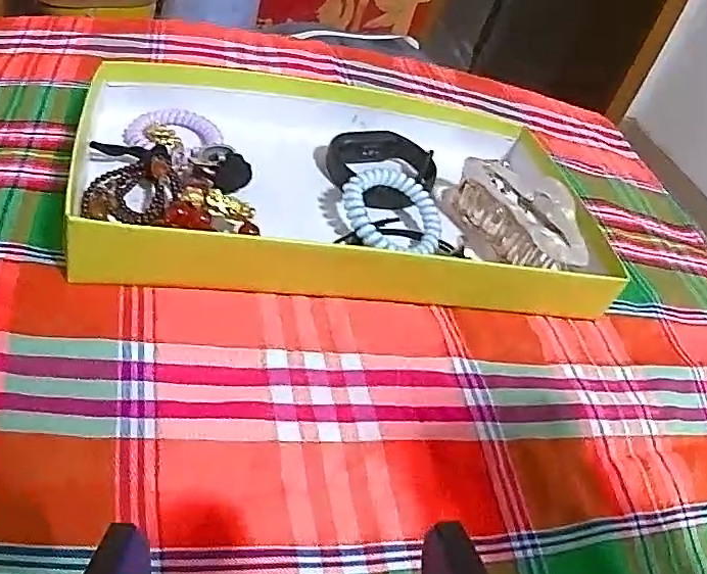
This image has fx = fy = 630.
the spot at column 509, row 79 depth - 2123 mm
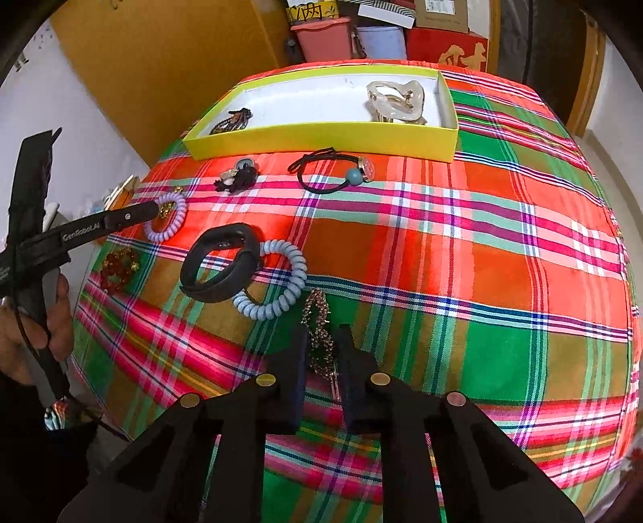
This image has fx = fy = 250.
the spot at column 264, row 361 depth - 133 mm
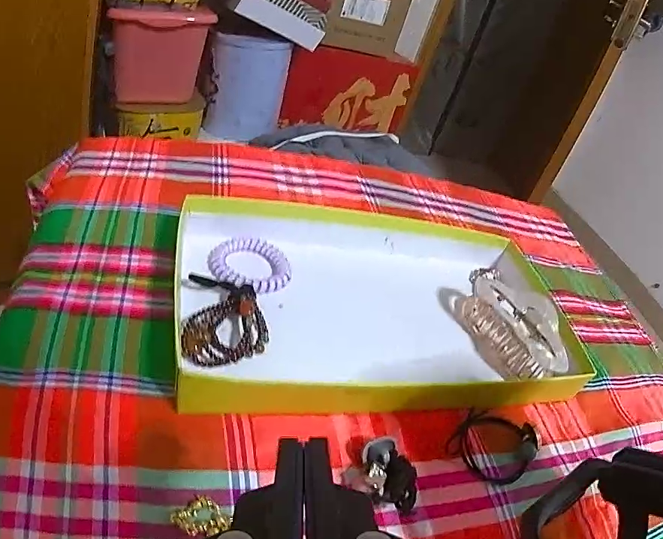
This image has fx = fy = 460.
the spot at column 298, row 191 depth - 409 mm
